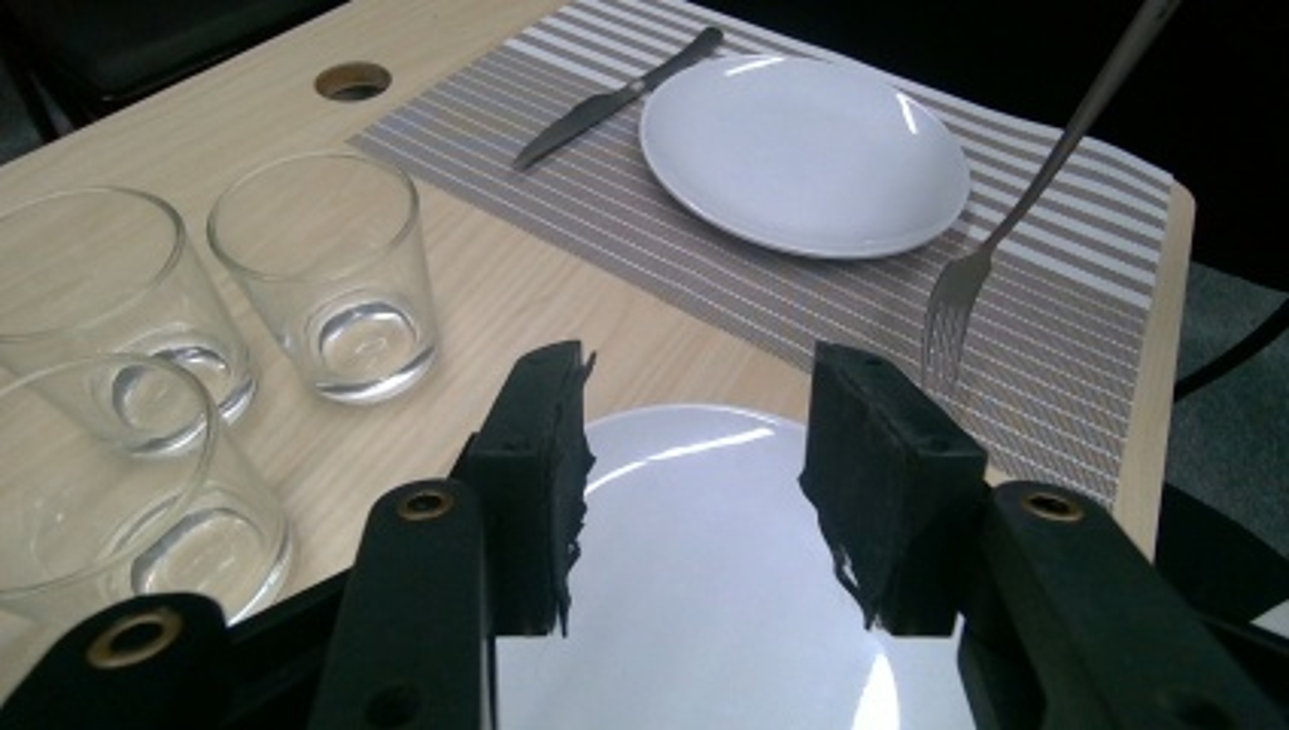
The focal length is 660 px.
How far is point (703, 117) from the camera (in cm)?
42.8
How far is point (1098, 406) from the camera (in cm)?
32.2
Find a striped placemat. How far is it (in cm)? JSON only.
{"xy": [1059, 326], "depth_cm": 35.2}
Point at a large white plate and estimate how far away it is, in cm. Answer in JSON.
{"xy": [794, 150], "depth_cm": 41.9}
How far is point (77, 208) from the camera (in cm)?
24.1
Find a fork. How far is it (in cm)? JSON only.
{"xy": [940, 372], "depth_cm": 32.6}
